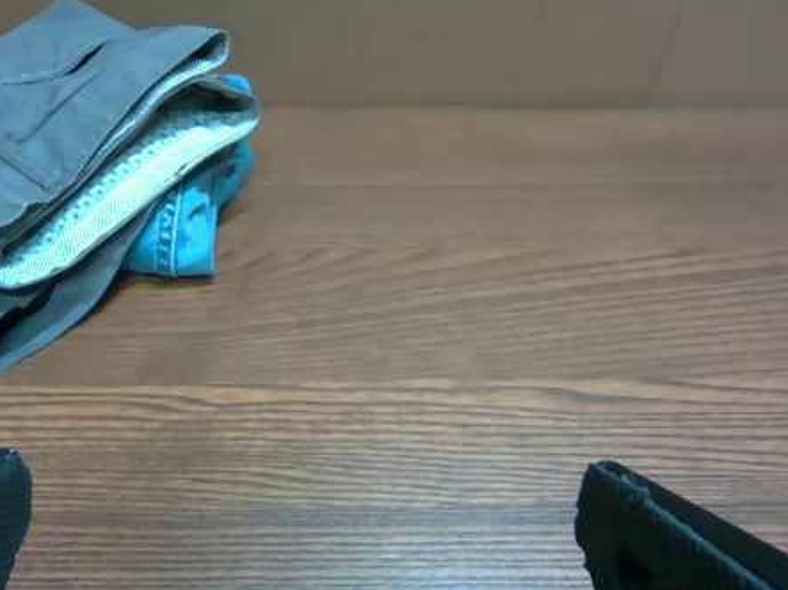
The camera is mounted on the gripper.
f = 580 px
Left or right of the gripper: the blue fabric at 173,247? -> left
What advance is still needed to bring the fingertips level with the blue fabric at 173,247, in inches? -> 10.4 inches
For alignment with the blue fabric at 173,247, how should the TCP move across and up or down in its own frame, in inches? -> left 3.3 inches, down 2.8 inches
